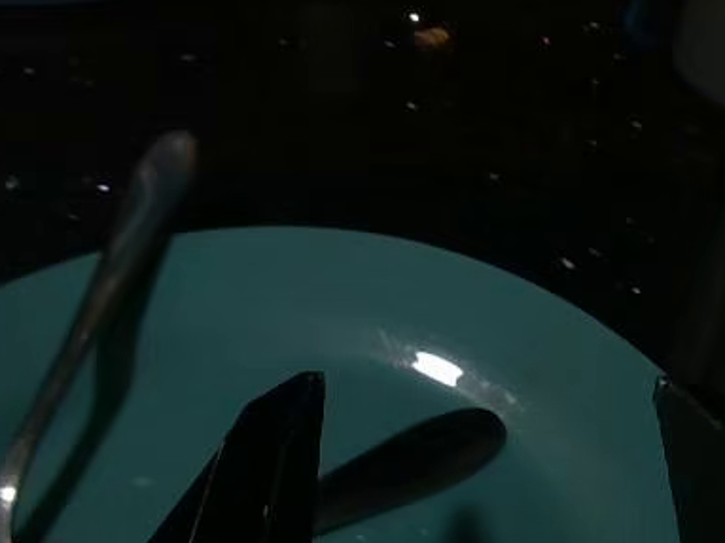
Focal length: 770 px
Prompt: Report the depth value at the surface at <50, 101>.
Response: 0.298 m

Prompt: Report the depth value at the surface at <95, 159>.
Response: 0.267 m

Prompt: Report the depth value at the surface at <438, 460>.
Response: 0.168 m

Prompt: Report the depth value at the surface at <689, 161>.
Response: 0.287 m

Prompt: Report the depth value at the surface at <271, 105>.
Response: 0.301 m

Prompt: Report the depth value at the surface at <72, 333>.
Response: 0.191 m

